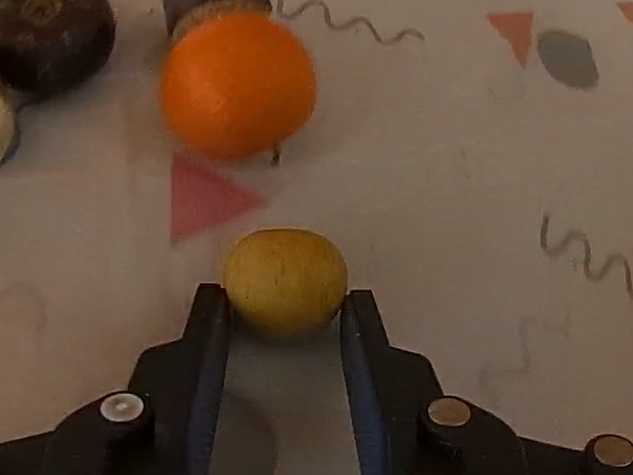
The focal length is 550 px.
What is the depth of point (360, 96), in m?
0.17
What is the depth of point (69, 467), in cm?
6.0
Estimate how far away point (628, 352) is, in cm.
12.7
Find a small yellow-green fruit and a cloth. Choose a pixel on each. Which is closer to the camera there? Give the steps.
Small yellow-green fruit: pixel (284, 282), depth ~ 10.7 cm
Cloth: pixel (467, 163), depth ~ 15.7 cm
Depths: 10.7 < 15.7
Closer: small yellow-green fruit
